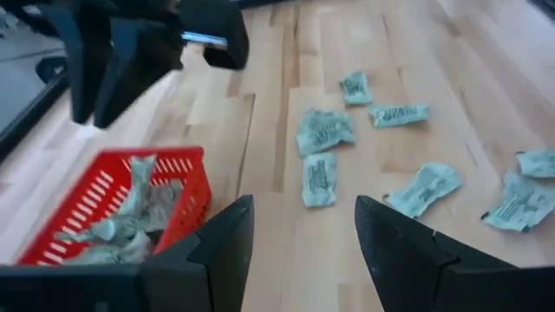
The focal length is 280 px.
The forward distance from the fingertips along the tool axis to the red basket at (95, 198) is 13 cm.
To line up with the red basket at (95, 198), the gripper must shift left.
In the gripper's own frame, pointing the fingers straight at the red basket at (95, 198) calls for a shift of 18 cm to the left and 6 cm down.
